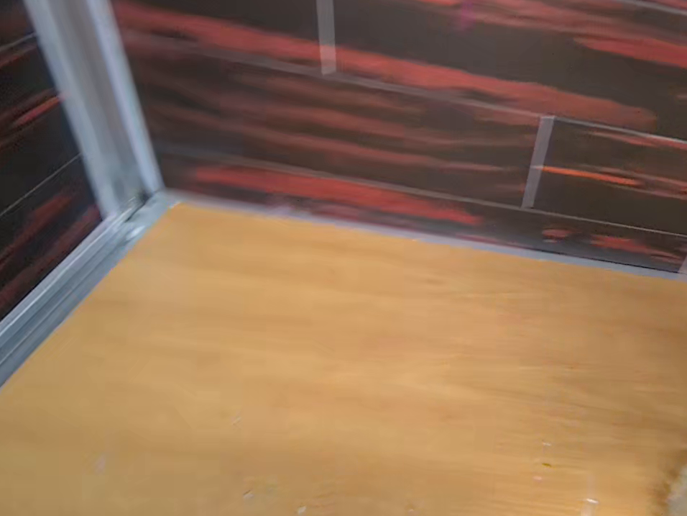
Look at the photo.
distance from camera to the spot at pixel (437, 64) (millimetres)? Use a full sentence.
The spot at pixel (437, 64) is at a depth of 475mm.
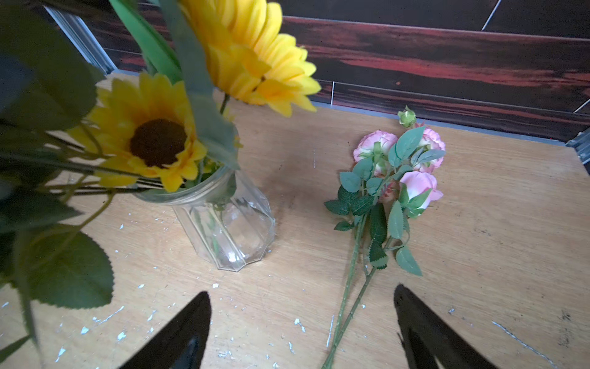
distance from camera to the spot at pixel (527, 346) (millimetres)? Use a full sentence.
The spot at pixel (527, 346) is at a depth of 236mm.
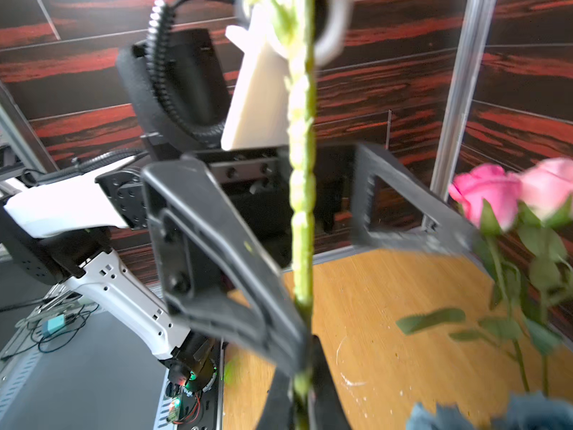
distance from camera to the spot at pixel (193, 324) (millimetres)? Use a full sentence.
The spot at pixel (193, 324) is at a depth of 106mm.
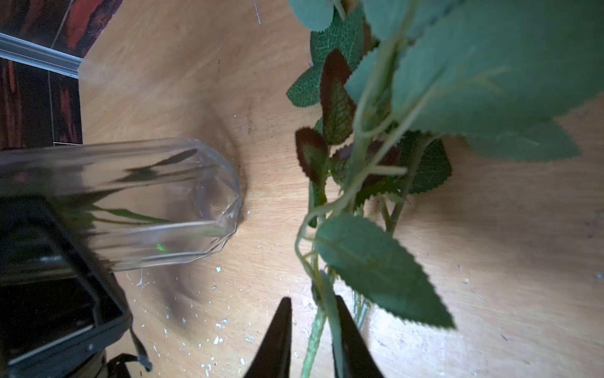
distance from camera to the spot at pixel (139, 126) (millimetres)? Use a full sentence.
The spot at pixel (139, 126) is at a depth of 337mm.
